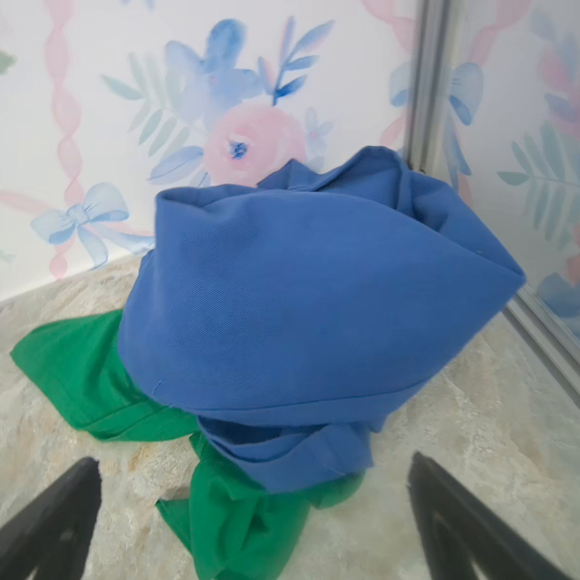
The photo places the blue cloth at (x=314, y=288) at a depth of 0.258 m.
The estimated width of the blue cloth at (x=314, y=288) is 0.257 m.
